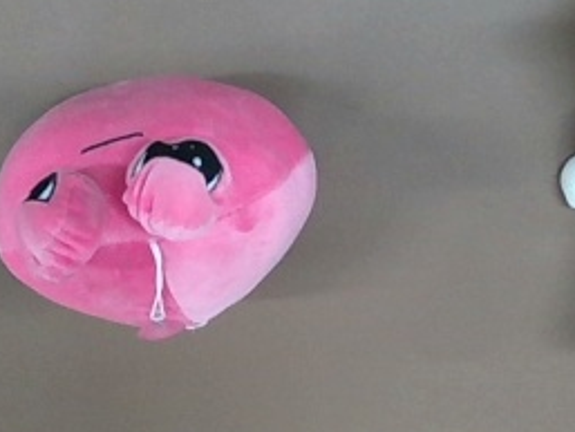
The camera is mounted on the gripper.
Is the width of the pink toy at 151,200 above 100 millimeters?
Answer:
Yes.
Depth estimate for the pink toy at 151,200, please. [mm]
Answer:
399 millimeters.
